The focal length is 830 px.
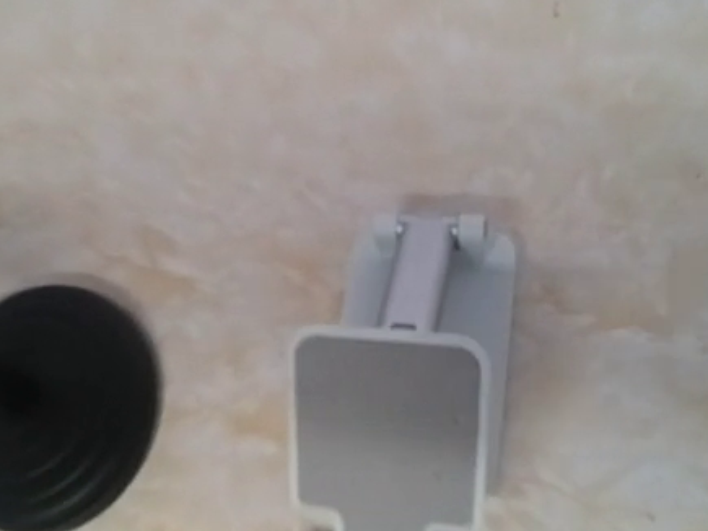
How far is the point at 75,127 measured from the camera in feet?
1.39

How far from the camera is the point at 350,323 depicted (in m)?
0.33

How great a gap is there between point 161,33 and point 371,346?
261mm

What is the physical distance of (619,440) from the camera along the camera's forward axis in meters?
0.29

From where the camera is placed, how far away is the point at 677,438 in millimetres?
291

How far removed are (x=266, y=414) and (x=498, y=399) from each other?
9.2 cm

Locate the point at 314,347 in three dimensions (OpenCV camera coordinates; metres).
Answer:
(-0.013, 0.027, 0.267)

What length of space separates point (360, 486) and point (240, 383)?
0.272ft

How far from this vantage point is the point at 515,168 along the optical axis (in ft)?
1.16

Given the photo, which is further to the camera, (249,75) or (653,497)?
(249,75)

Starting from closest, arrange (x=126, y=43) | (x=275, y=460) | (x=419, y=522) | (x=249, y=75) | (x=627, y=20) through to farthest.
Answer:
(x=419, y=522) < (x=275, y=460) < (x=627, y=20) < (x=249, y=75) < (x=126, y=43)

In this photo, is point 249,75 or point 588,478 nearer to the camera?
point 588,478

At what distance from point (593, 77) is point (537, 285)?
0.353 feet

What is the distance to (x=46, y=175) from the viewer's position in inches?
16.23

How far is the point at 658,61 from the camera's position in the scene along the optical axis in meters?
0.36

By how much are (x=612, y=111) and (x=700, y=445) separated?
151 millimetres

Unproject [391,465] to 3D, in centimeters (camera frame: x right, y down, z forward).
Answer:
(1.2, 6.6, 27.0)

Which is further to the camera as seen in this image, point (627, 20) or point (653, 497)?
point (627, 20)

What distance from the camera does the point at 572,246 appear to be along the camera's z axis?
0.33m

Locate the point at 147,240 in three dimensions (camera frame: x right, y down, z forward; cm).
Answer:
(-9.6, -1.1, 38.0)

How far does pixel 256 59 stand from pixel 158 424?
0.631 ft

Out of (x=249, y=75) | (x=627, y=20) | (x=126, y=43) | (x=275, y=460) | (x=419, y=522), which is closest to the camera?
(x=419, y=522)

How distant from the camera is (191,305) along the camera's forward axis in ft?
1.18
